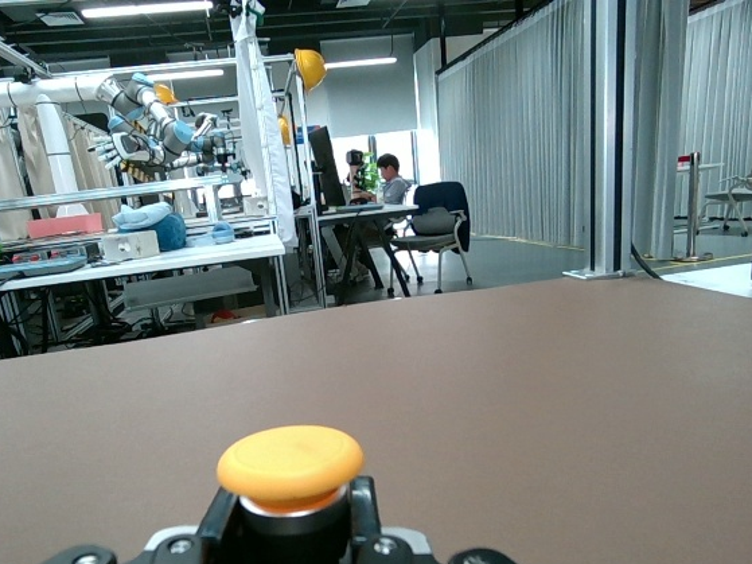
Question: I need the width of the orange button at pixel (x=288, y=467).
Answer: about 3.4 centimeters

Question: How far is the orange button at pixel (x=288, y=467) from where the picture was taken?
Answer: about 11.8 centimeters

